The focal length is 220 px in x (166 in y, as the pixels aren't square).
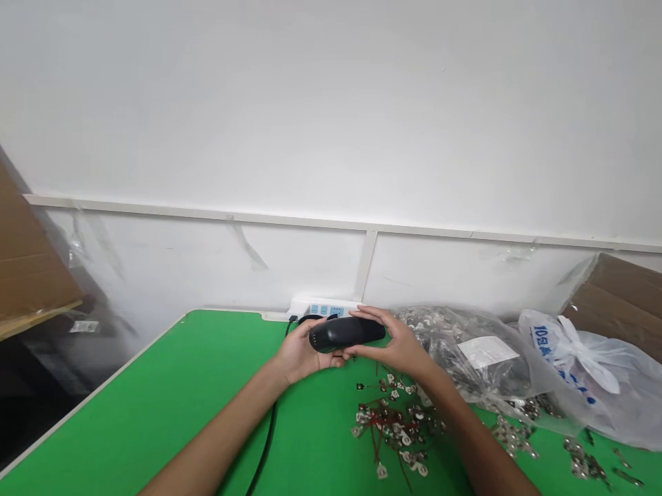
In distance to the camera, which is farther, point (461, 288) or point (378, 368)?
point (461, 288)

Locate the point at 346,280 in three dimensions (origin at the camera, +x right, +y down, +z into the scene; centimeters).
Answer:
(4.1, 10.8, 54.9)

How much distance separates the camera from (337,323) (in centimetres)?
34.6

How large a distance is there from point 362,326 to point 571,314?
0.694 metres

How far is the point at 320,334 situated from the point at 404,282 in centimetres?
29.8

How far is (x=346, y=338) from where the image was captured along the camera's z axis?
0.340 m

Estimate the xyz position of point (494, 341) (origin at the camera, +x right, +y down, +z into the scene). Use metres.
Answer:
(0.334, 0.255, 0.403)

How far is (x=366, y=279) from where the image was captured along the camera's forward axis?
0.547 meters

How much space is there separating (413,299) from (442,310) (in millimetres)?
82

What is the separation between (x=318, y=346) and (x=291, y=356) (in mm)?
54

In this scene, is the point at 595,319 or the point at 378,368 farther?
the point at 595,319

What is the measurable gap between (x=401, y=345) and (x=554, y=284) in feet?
1.838

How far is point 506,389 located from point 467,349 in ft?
0.302

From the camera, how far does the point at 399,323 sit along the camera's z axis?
0.340 metres

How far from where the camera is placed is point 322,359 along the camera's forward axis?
38.7cm

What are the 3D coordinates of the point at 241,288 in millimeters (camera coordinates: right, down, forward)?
(-227, 141, 603)

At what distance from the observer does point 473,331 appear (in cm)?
44.8

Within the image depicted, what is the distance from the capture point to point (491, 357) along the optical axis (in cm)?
38.4

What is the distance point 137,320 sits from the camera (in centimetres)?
73.2

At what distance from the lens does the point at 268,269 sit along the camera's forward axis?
554 mm
